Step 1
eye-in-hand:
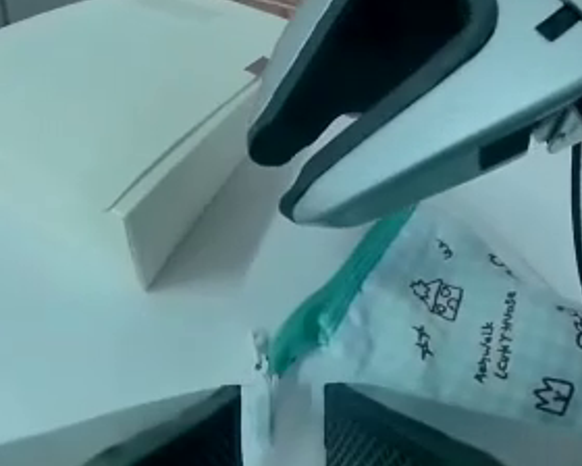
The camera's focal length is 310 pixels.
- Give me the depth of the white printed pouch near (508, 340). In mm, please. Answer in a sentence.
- The white printed pouch near (508, 340) sits about 136 mm away.
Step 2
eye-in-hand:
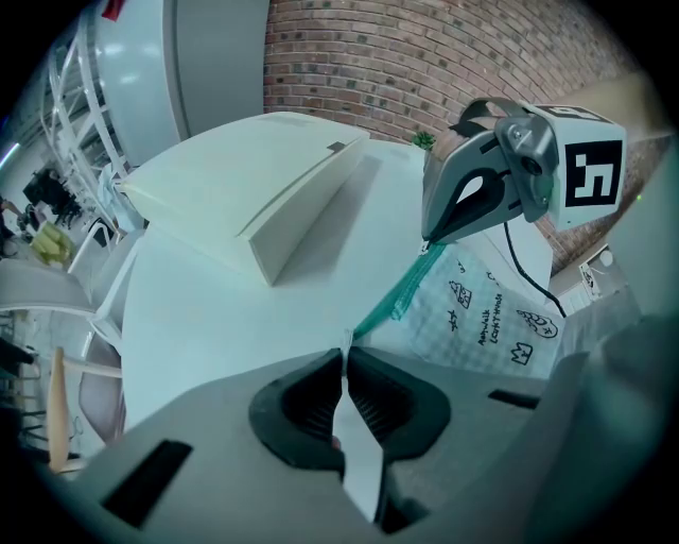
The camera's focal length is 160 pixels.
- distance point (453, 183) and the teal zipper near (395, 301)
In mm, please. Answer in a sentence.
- It comes to 107 mm.
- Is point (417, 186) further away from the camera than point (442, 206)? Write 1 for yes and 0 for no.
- 1
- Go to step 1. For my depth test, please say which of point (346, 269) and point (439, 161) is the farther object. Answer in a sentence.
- Point (346, 269) is deeper.
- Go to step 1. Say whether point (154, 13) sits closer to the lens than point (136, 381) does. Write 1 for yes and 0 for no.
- 0
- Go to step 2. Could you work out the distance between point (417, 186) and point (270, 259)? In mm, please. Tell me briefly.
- About 291 mm apart.
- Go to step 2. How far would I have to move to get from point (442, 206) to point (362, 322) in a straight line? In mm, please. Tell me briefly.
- ~120 mm
